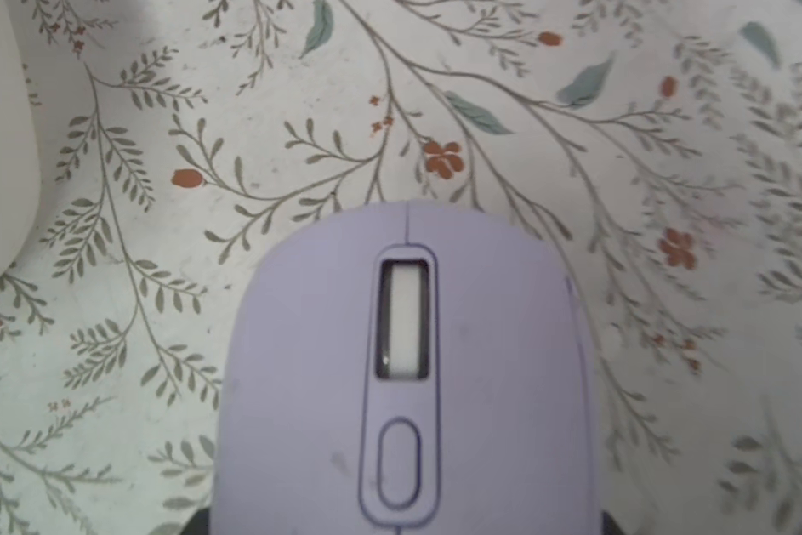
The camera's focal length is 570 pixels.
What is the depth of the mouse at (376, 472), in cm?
8.2
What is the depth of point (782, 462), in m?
0.187
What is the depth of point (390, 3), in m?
0.238
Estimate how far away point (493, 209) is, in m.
0.211
